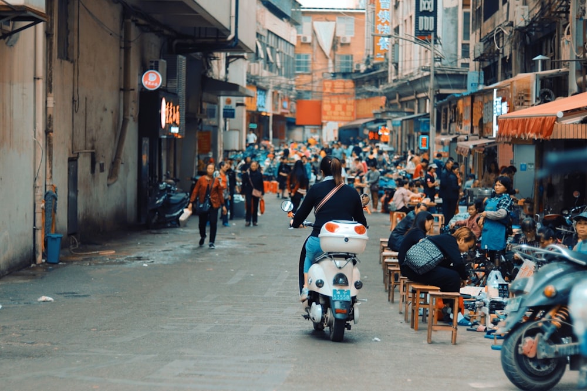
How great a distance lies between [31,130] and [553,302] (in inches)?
419

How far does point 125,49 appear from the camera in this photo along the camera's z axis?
2280 centimetres

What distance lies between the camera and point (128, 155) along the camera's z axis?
2370 centimetres

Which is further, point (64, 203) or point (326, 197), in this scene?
point (64, 203)

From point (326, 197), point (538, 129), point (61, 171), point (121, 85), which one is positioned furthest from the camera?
point (121, 85)

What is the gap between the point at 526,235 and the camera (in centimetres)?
1297

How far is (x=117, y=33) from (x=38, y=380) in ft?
52.4

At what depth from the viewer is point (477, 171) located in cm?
3516

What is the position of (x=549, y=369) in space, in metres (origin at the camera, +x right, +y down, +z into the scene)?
(2.00, 1.36, 7.09)

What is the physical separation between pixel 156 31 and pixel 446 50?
27.6 meters

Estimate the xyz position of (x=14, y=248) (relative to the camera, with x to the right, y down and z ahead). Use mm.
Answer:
(-4488, 856, 14609)

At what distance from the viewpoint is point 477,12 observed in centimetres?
3559

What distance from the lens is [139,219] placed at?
2466 cm

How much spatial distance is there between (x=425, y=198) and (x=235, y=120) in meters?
30.2

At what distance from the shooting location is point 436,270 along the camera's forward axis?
34.0 feet

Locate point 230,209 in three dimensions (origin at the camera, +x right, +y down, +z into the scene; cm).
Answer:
(-184, 41, 2664)

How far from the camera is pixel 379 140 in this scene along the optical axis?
238 feet

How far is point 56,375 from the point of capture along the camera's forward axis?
24.8 ft

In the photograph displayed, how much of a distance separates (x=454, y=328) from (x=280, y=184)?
27.2m

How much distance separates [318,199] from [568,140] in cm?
1177

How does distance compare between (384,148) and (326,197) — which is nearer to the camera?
(326,197)

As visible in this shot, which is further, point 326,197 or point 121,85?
point 121,85

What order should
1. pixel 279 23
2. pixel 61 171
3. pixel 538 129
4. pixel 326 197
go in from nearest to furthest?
pixel 326 197 < pixel 538 129 < pixel 61 171 < pixel 279 23
